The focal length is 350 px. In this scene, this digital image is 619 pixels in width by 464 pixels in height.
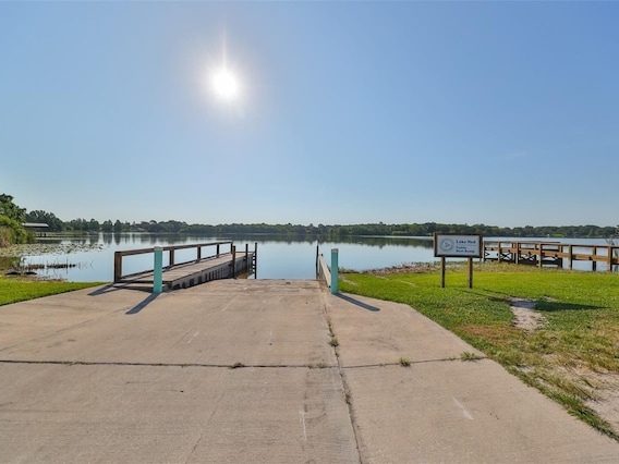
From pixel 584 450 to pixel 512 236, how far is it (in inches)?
3513

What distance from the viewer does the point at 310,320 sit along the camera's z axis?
5.93 m

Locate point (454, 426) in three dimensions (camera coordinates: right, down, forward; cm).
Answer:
(105, 141, 256)

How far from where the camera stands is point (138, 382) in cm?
330

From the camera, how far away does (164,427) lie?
8.28 feet

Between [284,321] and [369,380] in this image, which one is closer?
[369,380]

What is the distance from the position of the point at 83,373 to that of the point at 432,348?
3904 millimetres

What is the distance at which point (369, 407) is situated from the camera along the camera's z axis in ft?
9.38

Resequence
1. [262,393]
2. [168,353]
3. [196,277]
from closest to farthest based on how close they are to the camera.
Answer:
1. [262,393]
2. [168,353]
3. [196,277]

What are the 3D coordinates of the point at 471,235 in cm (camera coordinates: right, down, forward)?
(467, 12, 1024)

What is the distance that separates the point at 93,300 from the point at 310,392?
6264 mm

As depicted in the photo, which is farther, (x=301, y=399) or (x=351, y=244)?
(x=351, y=244)

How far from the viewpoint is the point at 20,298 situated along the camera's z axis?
7.11 metres

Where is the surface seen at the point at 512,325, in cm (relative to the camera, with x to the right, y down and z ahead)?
(324, 149, 567)

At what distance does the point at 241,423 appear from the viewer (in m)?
2.59

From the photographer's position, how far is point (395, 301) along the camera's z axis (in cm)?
766

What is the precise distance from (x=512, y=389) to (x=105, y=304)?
7085mm

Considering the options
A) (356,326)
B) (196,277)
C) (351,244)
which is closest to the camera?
(356,326)

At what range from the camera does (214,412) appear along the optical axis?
9.03 ft

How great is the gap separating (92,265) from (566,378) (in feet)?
90.0

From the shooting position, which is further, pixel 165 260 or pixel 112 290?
pixel 165 260

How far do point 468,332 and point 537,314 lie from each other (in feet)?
7.81

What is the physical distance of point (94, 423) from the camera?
101 inches
